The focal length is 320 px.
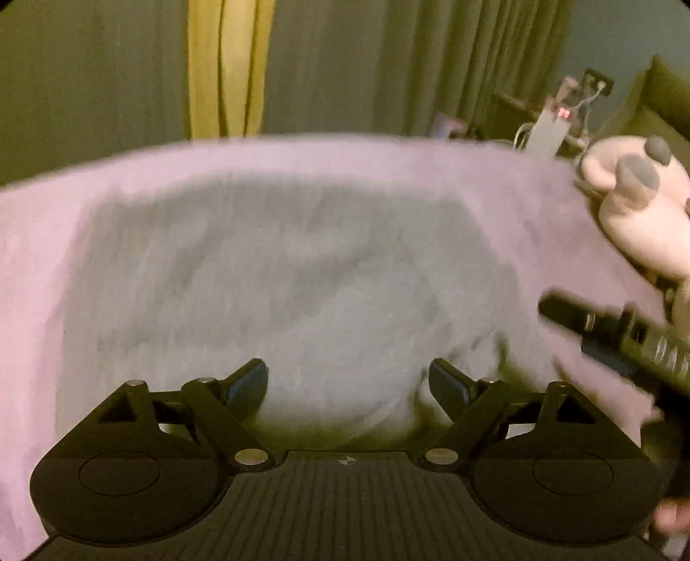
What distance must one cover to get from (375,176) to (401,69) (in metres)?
0.94

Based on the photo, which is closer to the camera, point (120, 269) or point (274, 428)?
point (274, 428)

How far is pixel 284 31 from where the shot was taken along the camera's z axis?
80.0 cm

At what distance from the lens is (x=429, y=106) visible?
1.17 metres

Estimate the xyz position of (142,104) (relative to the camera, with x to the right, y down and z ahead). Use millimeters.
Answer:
(-653, -597, 756)

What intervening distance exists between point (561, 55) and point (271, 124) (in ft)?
4.80

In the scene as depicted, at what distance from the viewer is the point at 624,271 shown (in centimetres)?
39.8

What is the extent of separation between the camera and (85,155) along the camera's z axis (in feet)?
2.51

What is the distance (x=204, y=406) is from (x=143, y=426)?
0.83 inches

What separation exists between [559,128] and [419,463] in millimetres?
1347

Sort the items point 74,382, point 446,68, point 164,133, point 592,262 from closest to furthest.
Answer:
point 74,382 < point 592,262 < point 164,133 < point 446,68

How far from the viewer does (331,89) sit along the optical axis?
1.02 m

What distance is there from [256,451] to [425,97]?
139.8cm

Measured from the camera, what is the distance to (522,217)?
0.41 m

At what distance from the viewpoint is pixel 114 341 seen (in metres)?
0.19

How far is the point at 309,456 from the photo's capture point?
63mm

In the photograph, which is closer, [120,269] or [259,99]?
[120,269]

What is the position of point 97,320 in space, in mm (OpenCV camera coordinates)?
(-199, 23, 202)

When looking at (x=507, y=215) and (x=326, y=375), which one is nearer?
(x=326, y=375)

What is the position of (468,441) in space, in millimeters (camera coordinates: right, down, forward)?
(28, 35, 67)

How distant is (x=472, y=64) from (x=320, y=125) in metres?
0.71

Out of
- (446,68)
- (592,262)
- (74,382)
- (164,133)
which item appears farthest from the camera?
(446,68)

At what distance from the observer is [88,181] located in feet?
1.08
